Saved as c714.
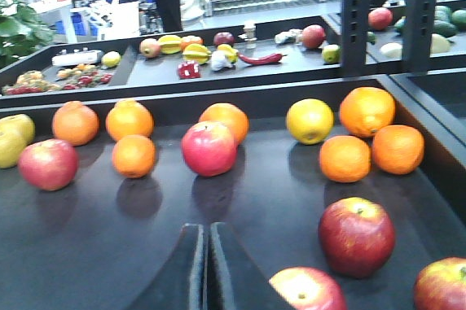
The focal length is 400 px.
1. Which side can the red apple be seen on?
right
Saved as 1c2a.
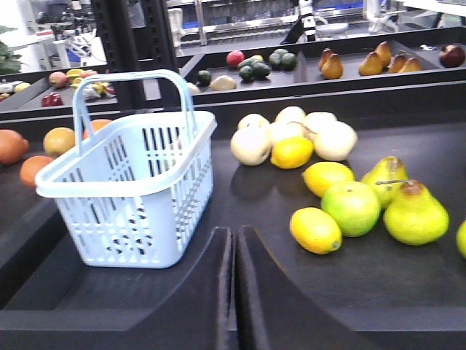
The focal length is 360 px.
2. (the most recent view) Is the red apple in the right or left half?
left
